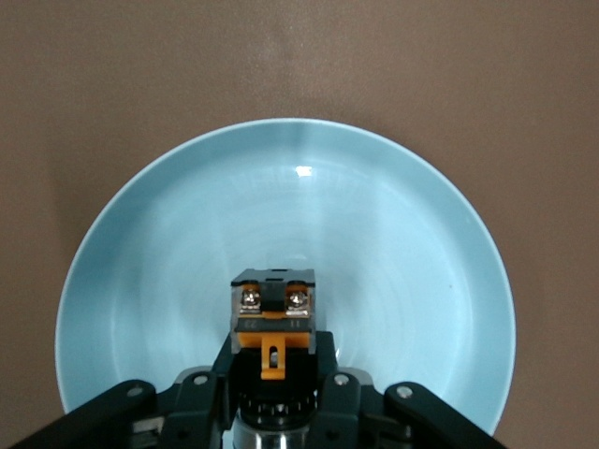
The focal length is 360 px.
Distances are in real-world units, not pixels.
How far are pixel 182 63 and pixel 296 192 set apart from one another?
7.3 centimetres

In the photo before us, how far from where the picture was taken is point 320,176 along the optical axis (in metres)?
0.154

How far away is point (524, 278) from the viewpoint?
0.562 feet

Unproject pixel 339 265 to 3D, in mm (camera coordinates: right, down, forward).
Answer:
(16, 16, 161)

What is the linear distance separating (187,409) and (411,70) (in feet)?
0.511

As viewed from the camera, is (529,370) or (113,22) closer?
(113,22)

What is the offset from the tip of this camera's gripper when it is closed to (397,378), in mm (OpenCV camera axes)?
(54, 7, 2)

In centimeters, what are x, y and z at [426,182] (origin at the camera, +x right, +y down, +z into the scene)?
(5.0, -1.9, 14.8)

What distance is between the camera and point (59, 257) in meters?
0.155

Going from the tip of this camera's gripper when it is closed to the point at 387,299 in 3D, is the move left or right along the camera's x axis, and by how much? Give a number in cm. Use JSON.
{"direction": "right", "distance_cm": 4.8}

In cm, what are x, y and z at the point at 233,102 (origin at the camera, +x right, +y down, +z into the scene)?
(-3.0, -5.4, 15.5)

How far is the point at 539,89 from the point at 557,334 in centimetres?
11.7

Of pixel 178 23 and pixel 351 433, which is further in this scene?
pixel 178 23

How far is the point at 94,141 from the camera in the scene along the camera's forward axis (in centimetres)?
15.2

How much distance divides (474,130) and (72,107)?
0.175m

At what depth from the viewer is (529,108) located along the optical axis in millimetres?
164

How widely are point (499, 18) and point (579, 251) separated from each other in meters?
0.114

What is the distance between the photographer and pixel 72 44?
0.487ft

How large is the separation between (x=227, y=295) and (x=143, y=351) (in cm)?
4.5

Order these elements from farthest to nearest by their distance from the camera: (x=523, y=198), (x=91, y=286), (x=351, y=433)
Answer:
(x=523, y=198), (x=91, y=286), (x=351, y=433)

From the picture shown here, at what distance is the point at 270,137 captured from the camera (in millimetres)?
143

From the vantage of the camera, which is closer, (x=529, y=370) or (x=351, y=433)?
(x=351, y=433)

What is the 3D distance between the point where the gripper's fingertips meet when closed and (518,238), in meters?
0.126

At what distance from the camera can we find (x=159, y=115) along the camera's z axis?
15.3 centimetres

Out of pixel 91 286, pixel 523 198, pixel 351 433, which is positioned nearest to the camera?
pixel 351 433

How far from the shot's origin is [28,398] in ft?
0.523

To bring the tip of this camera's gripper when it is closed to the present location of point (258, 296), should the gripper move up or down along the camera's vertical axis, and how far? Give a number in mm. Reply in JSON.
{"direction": "up", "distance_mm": 38}
